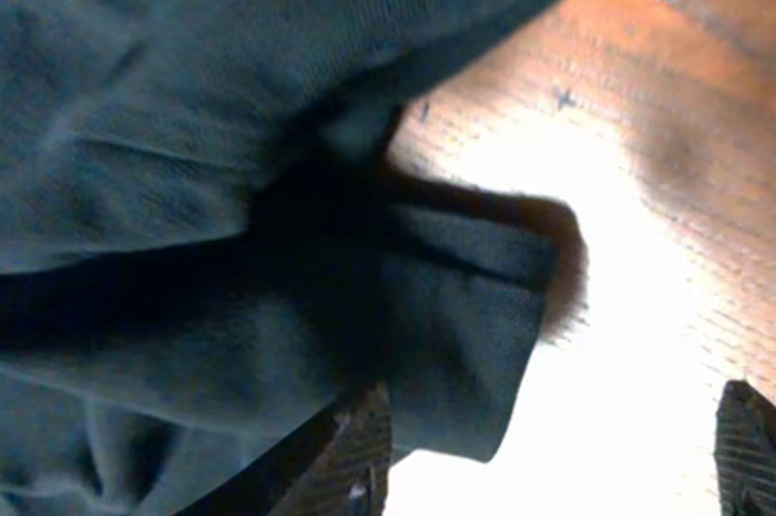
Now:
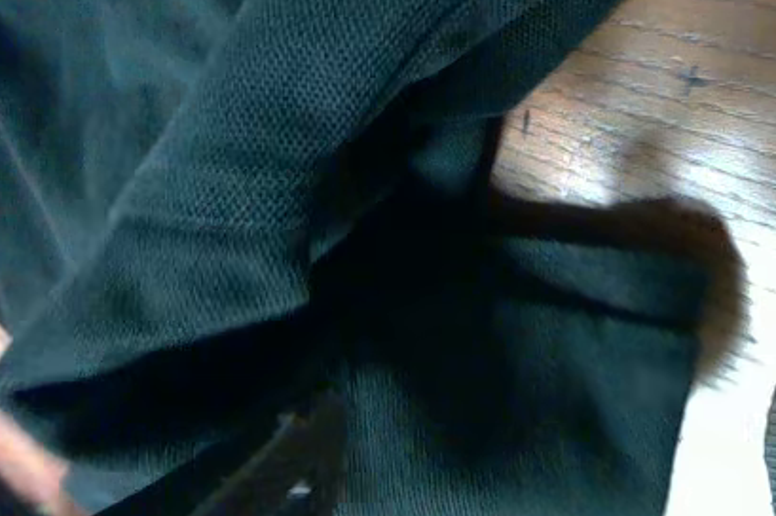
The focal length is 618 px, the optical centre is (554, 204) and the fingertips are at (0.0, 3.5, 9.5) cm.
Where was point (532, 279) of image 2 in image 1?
[415, 239]
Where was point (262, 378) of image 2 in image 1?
[179, 298]
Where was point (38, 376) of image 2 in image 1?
out of view
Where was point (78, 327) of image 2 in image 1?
[28, 228]
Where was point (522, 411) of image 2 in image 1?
[399, 345]
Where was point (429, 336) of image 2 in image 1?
[324, 279]
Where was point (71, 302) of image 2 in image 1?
[20, 204]
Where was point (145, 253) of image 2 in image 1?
[107, 172]
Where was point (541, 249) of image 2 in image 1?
[427, 216]
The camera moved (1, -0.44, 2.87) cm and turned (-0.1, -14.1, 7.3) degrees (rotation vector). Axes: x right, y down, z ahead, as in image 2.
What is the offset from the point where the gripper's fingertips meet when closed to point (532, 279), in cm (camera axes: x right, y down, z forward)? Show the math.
In image 1: (415, 239)
Lens distortion: small
Corrected for the turn = (415, 239) rotated by (0.1, 14.1, -7.3) degrees = (574, 245)
Parallax in x = 574 - 532 = 42 px
Pixels from centre = 574 - 554 = 20 px
Depth = (focal length * move right - pixels from centre * move ahead) / parallax = (618 * 1 - 20 * 2.87) / 42 = (618 - 57.4) / 42 = 560.6 / 42 = 13.3 cm
Right of the camera = (x - centre x) * depth / focal length = (532 - 554) * 13.3 / 618 = -0.5 cm
Down from the camera = (y - centre y) * depth / focal length = (279 - 204) * 13.3 / 618 = 1.6 cm
From the fingertips = (right, down, depth) - fingertips = (-0.5, 1.6, 13.3) - (0.0, 3.5, 9.5) = (-0.5, -1.9, 3.8) cm
Would the fingertips close on that exact spot? no
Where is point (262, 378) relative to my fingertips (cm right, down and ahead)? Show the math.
In image 1: (179, 298)
Lens distortion: small
Corrected for the turn = (179, 298) rotated by (0.1, 14.1, -7.3) degrees = (376, 320)
Parallax in x = 376 - 262 = 114 px
Pixels from centre = 376 - 554 = -178 px
Depth = (focal length * move right - pixels from centre * move ahead) / parallax = (618 * 1 - (-178) * 2.87) / 114 = (618 - (-510.86)) / 114 = 1128.86 / 114 = 9.9 cm
Right of the camera = (x - centre x) * depth / focal length = (262 - 554) * 9.9 / 618 = -4.7 cm
Down from the camera = (y - centre y) * depth / focal length = (378 - 204) * 9.9 / 618 = 2.8 cm
From the fingertips = (right, down, depth) - fingertips = (-4.7, 2.8, 9.9) - (0.0, 3.5, 9.5) = (-4.7, -0.7, 0.4) cm
Would the fingertips close on that exact spot? maybe
